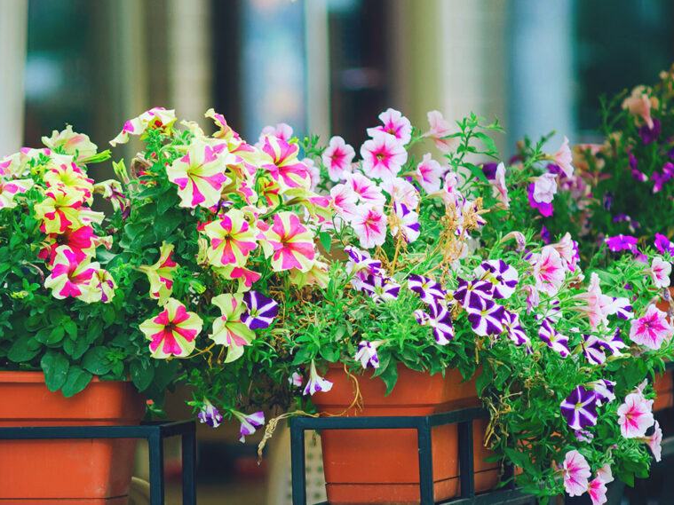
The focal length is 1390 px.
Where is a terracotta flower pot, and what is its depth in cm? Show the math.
Location: (396, 447)
Endpoints: (323, 447), (485, 428)
Apparent size = √((485 - 323)² + (447 - 428)²) = 163 px
True size ≈ 16.6 cm
Distance from the camera = focal length × true size / apparent size = 1390 × 16.6 / 163 = 141.6 cm
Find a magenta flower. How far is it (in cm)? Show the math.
Location: (392, 127)
Endpoints: (366, 130), (411, 130)
Apparent size = 411 - 366 = 45 px
True size ≈ 5.1 cm
Distance from the camera = focal length × true size / apparent size = 1390 × 5.1 / 45 = 157.5 cm
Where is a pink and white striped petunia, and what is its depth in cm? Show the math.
Location: (200, 174)
Endpoints: (185, 208), (215, 141)
Apparent size = √((215 - 185)² + (208 - 141)²) = 73 px
True size ≈ 7.2 cm
Distance from the camera = focal length × true size / apparent size = 1390 × 7.2 / 73 = 137.1 cm
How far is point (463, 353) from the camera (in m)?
1.378
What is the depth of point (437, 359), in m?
1.381
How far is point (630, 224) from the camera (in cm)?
188.5
